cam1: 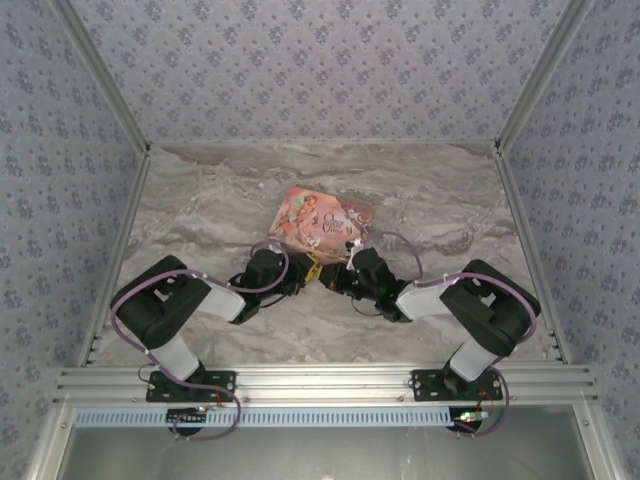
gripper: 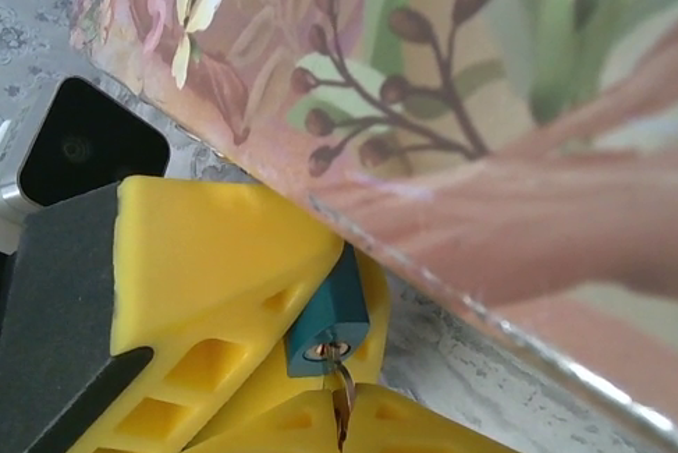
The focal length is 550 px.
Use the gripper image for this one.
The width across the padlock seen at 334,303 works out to 0.012 metres.
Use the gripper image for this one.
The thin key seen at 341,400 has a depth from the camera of 0.086 metres.
